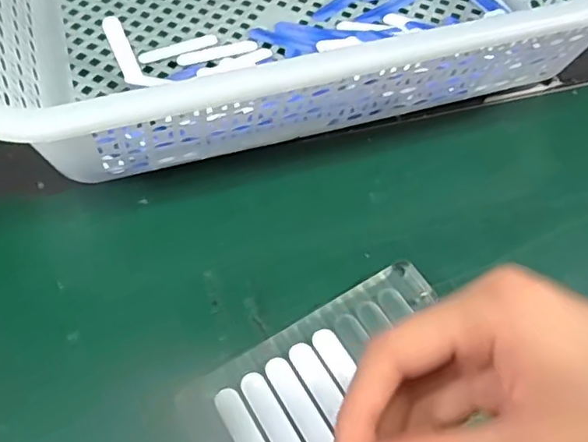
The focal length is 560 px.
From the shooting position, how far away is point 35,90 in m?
0.29

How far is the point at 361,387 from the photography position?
17.4 cm

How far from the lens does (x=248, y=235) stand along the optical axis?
11.12 inches

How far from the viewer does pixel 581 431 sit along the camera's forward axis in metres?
0.15

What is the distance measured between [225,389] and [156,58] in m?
0.20

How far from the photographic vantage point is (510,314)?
0.518ft

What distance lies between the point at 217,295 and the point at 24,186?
11.8cm

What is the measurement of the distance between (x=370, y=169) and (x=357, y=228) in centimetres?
3.6

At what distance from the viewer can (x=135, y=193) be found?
0.929 feet

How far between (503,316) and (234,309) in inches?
5.22

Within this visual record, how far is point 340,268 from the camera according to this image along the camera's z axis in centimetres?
27.5

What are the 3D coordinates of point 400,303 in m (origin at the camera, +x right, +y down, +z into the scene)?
(0.046, 0.035, 0.259)

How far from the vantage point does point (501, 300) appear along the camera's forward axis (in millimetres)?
160

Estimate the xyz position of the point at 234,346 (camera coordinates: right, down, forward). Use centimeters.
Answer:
(-2.8, 5.4, 25.0)

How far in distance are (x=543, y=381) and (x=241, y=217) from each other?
16.6 centimetres

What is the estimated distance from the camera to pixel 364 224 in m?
0.29

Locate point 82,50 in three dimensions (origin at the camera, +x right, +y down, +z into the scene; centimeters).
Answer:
(-13.4, -10.8, 33.5)

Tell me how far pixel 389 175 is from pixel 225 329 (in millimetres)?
120
